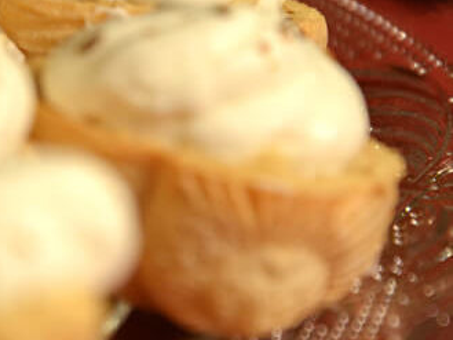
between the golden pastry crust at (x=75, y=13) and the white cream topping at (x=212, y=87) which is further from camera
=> golden pastry crust
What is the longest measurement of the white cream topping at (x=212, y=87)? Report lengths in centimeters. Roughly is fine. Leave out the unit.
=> 4
